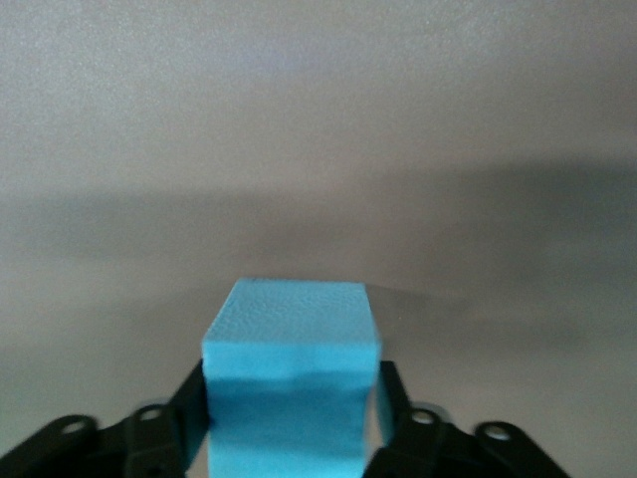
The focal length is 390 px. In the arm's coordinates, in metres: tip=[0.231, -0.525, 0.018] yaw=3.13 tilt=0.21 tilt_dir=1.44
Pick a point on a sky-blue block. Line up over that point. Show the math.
Sky-blue block: pixel (291, 377)
Where the gripper would land: (297, 389)
Offset right in the image ≈ 0.003 m
Offset up in the image ≈ 0.031 m
Image right, in the arm's axes = (cos(yaw), sin(yaw)) = (cos(3.13), sin(3.13)) = (-1.000, 0.012)
Image up, in the arm's axes = (-sin(yaw), cos(yaw)) = (-0.012, -1.000)
Move = offset right · image right + offset up · image up = 0.003 · (-1.000, 0.012) + 0.031 · (-0.012, -1.000) = (-0.003, -0.031) m
Goal = tip + move = (0.231, -0.525) + (-0.003, -0.031) = (0.228, -0.556) m
Distance to move = √((-0.003)² + (-0.031)²) = 0.031 m
Lined up to begin with (within 0.02 m)? 0.031 ≥ 0.02, so no
